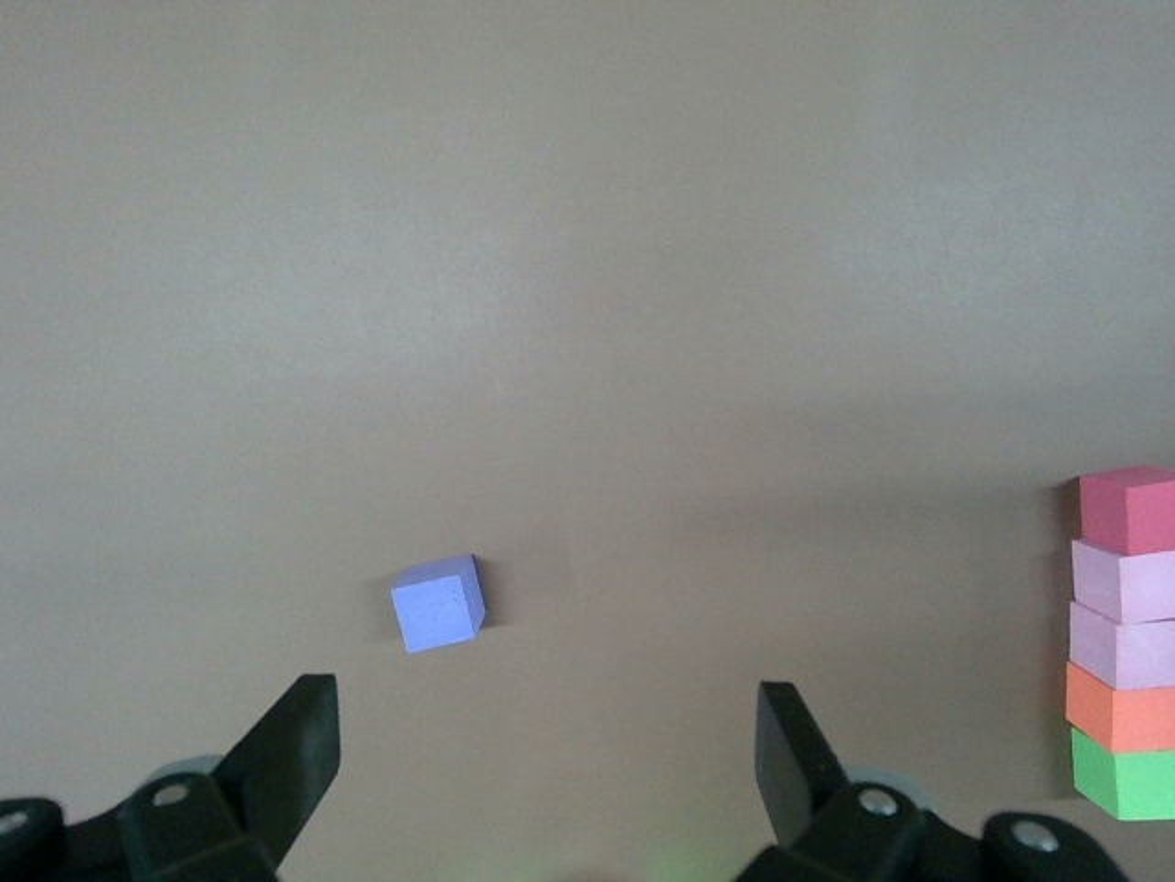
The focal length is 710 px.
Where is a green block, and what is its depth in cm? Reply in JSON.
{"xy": [1124, 774], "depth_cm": 62.3}
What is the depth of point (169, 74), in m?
0.604
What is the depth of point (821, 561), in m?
0.658
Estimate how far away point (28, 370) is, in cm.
64.2
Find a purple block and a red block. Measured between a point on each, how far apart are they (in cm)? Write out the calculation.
Purple block: at (437, 603), depth ≈ 60.8 cm
Red block: at (1130, 506), depth ≈ 58.9 cm
Gap across the image ≈ 58.8 cm
Depth gap = 60.8 - 58.9 = 1.9 cm
Straight-line distance = √(gap across the image² + depth gap²) = √(58.8² + 1.9²) = 58.8 cm
